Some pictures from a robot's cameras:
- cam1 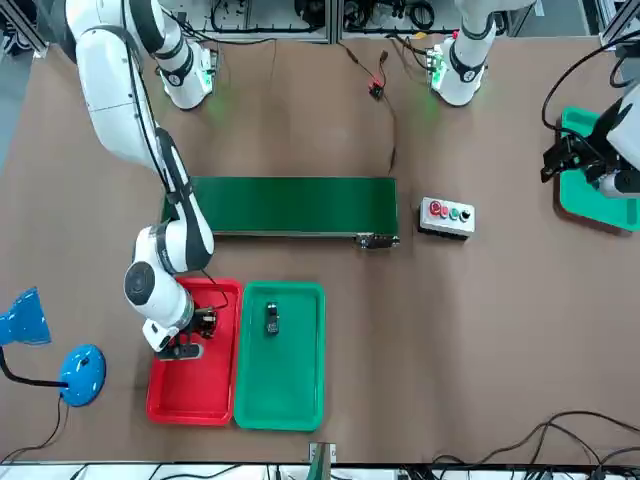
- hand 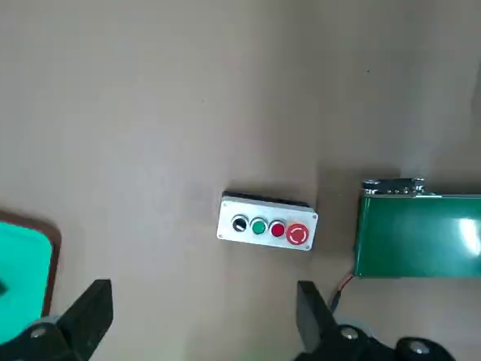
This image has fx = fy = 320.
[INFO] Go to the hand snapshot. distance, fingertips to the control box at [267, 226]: 40.3 centimeters
